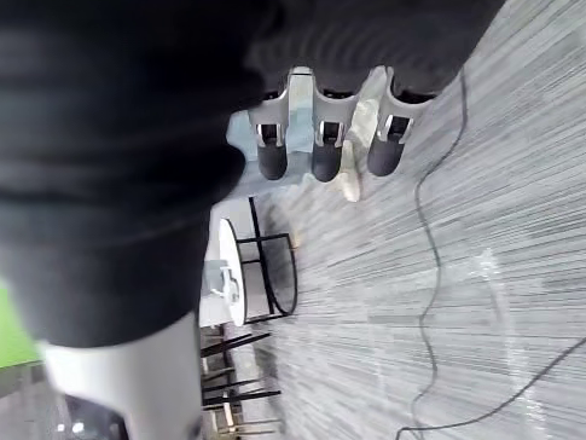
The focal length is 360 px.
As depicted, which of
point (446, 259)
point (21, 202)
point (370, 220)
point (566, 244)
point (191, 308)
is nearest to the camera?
point (21, 202)

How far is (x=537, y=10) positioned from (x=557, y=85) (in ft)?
0.494

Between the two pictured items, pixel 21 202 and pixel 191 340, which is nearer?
pixel 21 202

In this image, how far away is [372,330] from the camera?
4.691 feet

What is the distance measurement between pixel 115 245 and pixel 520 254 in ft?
3.080

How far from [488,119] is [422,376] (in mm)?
804

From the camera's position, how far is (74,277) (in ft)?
0.218

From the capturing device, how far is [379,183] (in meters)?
1.276

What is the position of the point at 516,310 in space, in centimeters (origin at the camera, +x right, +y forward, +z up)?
(50.9, 86.2, -20.8)

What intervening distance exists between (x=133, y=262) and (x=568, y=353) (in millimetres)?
948

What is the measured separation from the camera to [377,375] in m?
1.434

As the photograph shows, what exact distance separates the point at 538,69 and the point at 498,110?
106 mm

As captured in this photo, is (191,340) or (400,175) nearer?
(191,340)

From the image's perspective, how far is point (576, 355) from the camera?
2.453ft

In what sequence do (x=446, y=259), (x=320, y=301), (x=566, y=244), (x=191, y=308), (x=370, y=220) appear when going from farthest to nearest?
(x=320, y=301), (x=370, y=220), (x=446, y=259), (x=566, y=244), (x=191, y=308)

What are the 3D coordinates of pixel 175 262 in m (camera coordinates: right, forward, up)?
(-0.025, 0.076, -0.009)

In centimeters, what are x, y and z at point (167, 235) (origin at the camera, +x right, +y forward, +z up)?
(-2.5, 7.0, -0.3)

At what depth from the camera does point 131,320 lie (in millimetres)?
76

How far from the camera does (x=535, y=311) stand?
817mm

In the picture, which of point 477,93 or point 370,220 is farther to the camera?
point 370,220

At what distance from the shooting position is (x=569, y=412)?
76.9 cm

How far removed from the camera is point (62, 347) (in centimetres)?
7.7

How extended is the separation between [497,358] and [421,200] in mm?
458
